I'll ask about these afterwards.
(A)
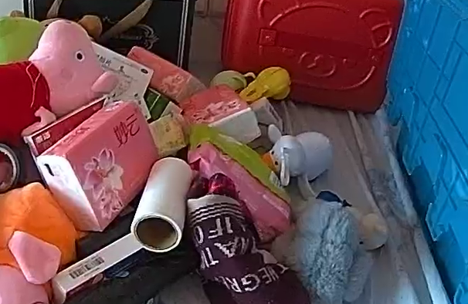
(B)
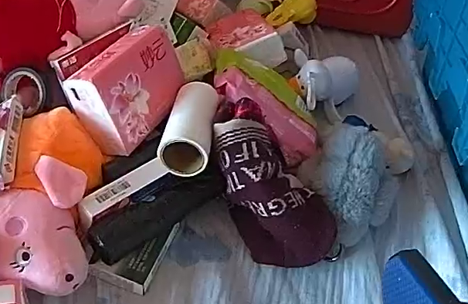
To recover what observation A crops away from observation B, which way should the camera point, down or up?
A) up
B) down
B)
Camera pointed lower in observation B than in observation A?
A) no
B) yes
B)
